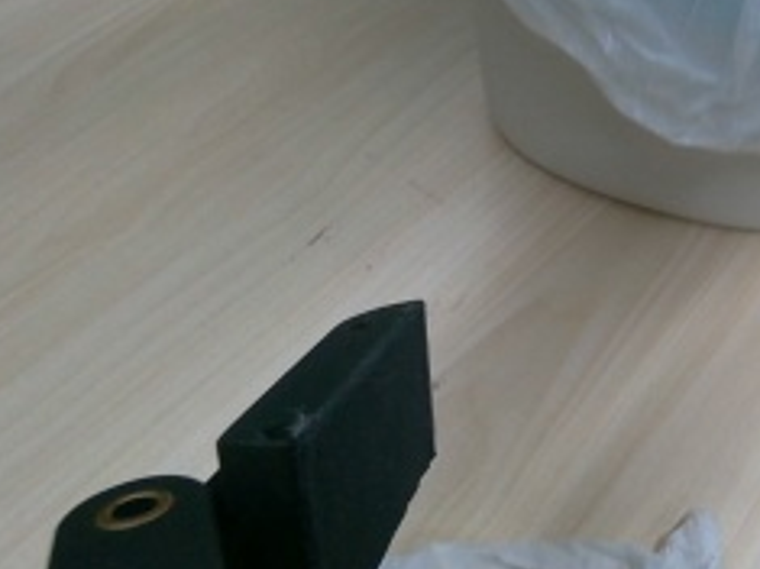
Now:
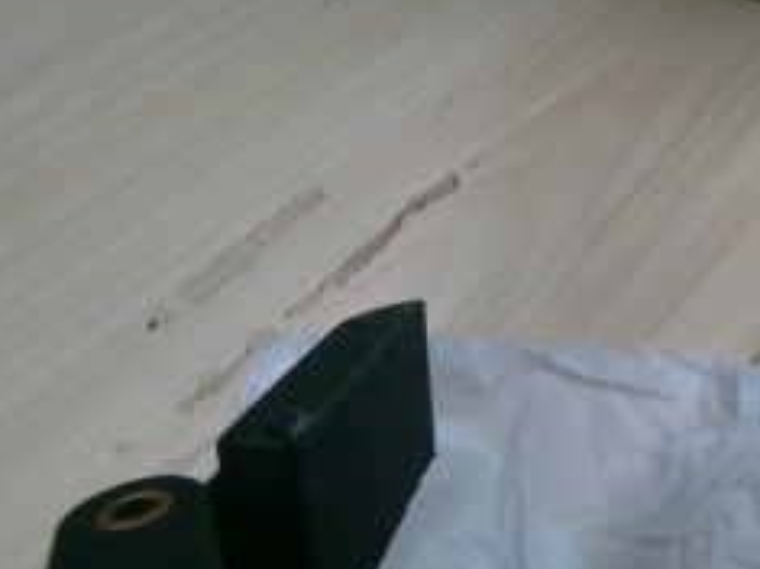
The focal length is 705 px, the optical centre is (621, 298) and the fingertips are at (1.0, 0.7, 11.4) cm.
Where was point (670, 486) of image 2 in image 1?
out of view
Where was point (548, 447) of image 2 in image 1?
out of view
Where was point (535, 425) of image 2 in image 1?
out of view
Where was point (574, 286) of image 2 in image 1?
[517, 489]
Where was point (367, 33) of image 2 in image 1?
[346, 269]
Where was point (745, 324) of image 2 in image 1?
[651, 513]
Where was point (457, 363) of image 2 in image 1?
out of view
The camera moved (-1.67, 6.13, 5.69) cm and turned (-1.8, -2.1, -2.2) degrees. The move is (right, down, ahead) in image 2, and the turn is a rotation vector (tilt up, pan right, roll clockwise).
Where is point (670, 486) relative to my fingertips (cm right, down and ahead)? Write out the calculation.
Same point in image 1: out of view, so can't triangulate
Depth ~ 17.0 cm
Right of the camera = (x - centre x) * depth / focal length = (670 - 621) * 17.0 / 705 = 1.2 cm
Down from the camera = (y - centre y) * depth / focal length = (486 - 298) * 17.0 / 705 = 4.5 cm
From the fingertips = (right, down, depth) - fingertips = (1.2, 4.5, 17.0) - (1.0, 0.7, 11.4) = (0.2, 3.8, 5.6) cm
Between the fingers? no
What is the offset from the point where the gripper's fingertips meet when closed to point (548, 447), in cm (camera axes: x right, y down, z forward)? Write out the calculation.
Same point in image 1: out of view, so can't triangulate
Depth ~ 17.0 cm
Right of the camera = (x - centre x) * depth / focal length = (548 - 621) * 17.0 / 705 = -1.8 cm
Down from the camera = (y - centre y) * depth / focal length = (447 - 298) * 17.0 / 705 = 3.6 cm
From the fingertips = (right, down, depth) - fingertips = (-1.8, 3.6, 17.0) - (1.0, 0.7, 11.4) = (-2.8, 2.9, 5.6) cm
Between the fingers? no
